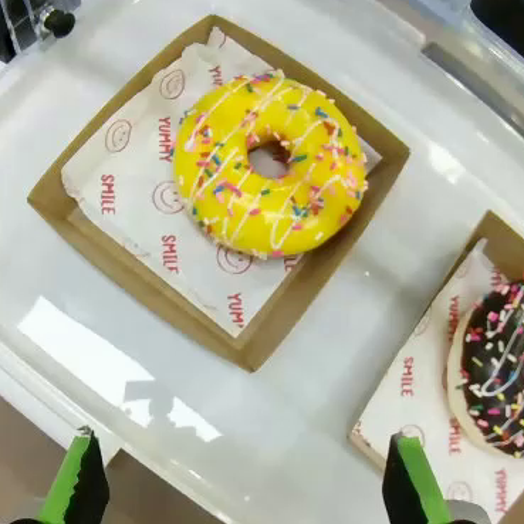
Input: In the camera image, is it false that the chocolate donut at pixel (520, 367) isn't on the yellow donut at pixel (259, 216)'s right?
Output: yes
Input: In the camera's view, should the gripper head right or left to get from the chocolate donut at pixel (520, 367) to the yellow donut at pixel (259, 216)?
Output: left
